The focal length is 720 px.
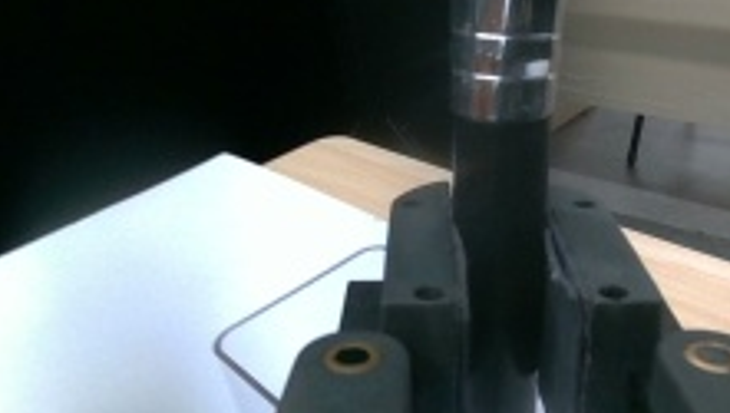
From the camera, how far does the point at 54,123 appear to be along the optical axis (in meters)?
0.789

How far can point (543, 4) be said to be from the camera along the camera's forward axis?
7.1 centimetres

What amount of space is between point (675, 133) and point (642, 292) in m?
2.017

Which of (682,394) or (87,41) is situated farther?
(87,41)

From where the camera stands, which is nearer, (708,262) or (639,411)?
(639,411)

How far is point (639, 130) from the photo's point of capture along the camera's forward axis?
1899 mm

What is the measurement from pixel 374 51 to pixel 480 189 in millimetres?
1029

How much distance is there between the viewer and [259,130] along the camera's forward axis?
38.25 inches

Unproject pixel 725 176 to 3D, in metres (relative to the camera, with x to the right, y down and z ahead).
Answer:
(0.869, -0.072, 1.655)

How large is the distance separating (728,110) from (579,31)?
13.76 inches

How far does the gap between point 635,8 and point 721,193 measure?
1.721 ft

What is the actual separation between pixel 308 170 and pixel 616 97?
111.6 centimetres

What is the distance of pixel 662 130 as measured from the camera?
1.927 m

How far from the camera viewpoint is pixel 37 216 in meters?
0.799

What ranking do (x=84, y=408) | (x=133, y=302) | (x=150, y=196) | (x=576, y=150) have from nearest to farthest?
(x=84, y=408), (x=133, y=302), (x=150, y=196), (x=576, y=150)

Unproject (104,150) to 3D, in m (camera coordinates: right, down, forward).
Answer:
(-0.289, -0.063, 0.831)

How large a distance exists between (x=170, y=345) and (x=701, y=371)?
33.7 centimetres

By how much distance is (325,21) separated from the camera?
1007mm

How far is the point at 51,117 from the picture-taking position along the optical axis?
2.579 ft

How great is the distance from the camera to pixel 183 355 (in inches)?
14.21

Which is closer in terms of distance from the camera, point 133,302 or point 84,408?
point 84,408

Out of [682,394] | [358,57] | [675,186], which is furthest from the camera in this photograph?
[675,186]

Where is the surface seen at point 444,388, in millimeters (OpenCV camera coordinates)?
(8, 19, 75)
